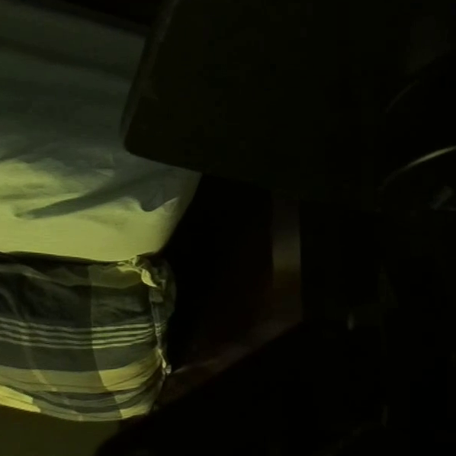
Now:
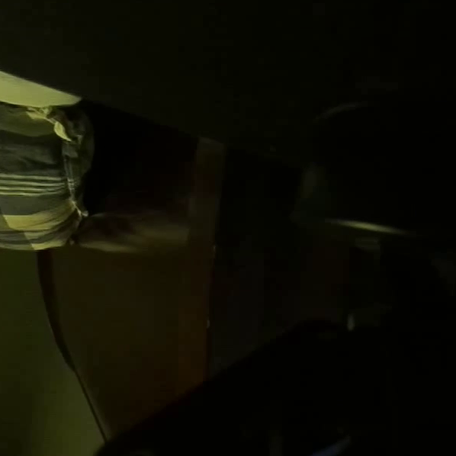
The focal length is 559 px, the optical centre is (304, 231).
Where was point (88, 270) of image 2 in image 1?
hidden
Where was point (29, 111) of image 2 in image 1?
[119, 265]
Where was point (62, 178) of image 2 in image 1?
[150, 324]
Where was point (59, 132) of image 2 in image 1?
[146, 279]
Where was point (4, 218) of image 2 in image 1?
[99, 375]
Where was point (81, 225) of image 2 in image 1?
[165, 385]
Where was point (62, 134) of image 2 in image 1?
[149, 281]
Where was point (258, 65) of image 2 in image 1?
[334, 61]
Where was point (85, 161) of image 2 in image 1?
[169, 304]
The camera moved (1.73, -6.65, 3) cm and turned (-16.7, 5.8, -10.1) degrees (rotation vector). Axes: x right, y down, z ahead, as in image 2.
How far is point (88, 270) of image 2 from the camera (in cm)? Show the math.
In image 1: hidden, so can't triangulate
Depth by eye: about 123.6 cm
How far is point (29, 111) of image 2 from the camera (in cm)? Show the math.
In image 1: (119, 265)
Lens distortion: small
Corrected for the turn = (119, 265) rotated by (16.7, -5.8, 10.1) degrees = (58, 57)
Disparity in y = 57 - 111 = -54 px
Pixels from centre = 57 - 231 = -174 px
Depth = (focal length * move down - pixels from centre * move ahead) / disparity = (559 * (-6.65) - (-174) * 3) / (-54) = (-3717.35 - (-522)) / (-54) = -3195.35 / (-54) = 59.2 cm
